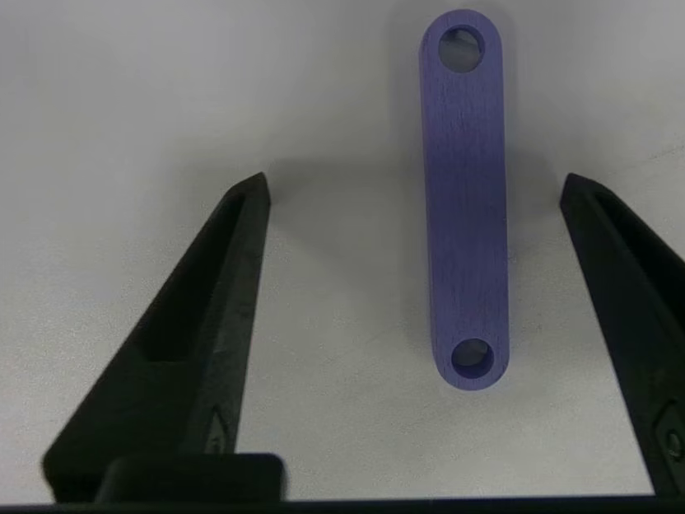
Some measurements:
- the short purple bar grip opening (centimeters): 2
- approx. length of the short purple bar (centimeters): 9
